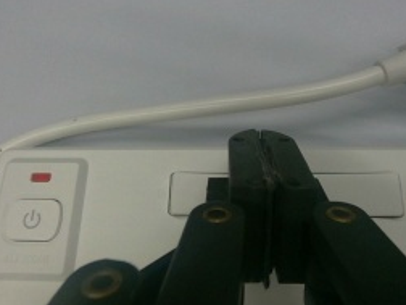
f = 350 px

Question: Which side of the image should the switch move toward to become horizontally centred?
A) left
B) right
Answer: B

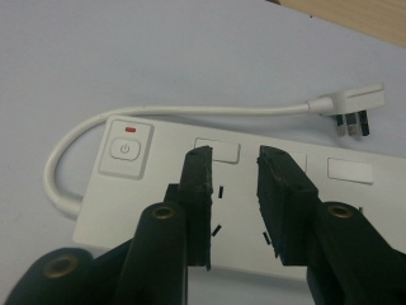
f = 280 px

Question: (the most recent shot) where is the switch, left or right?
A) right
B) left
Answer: A

